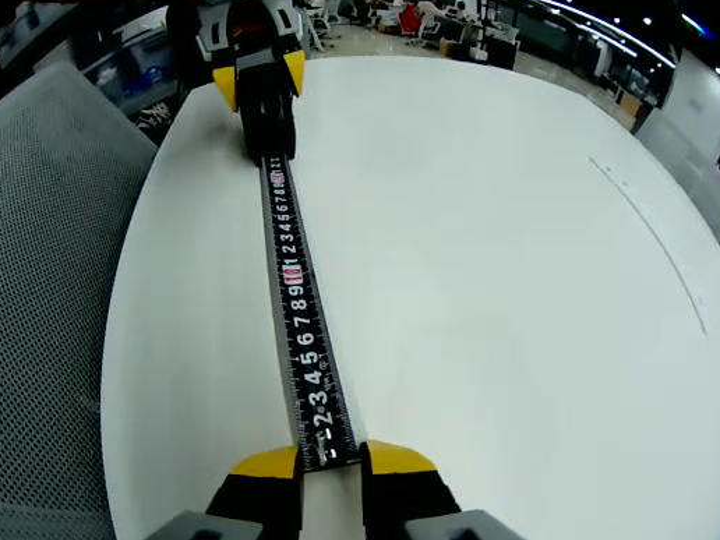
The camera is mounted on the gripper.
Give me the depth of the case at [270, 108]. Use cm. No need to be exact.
21 centimeters
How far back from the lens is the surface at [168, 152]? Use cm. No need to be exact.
28 centimeters
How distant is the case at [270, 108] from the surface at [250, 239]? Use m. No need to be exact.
0.12 meters
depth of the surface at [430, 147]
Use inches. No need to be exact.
11 inches
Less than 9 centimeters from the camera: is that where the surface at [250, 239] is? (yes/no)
no
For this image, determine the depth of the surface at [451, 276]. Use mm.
178 millimeters
